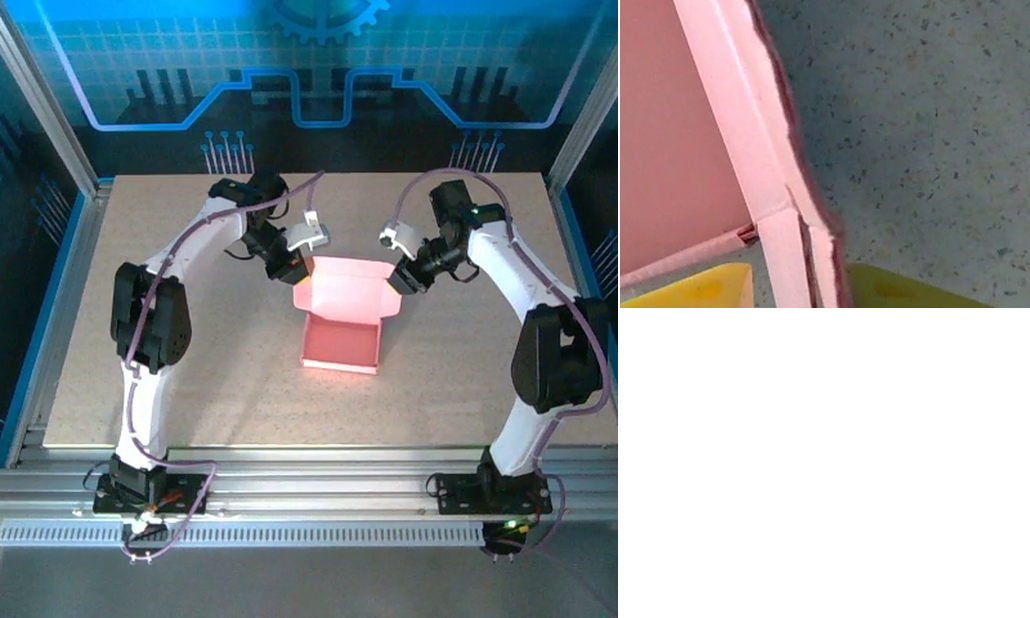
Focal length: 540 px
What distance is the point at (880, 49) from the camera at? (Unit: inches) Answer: It's 9.1 inches away.
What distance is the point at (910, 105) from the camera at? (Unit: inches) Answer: It's 9.0 inches away.
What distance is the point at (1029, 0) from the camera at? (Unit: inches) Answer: It's 8.8 inches away.
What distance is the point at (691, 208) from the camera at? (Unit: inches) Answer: It's 9.4 inches away.
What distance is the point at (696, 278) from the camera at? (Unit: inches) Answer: It's 3.4 inches away.
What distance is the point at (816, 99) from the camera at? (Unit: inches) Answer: It's 9.2 inches away.
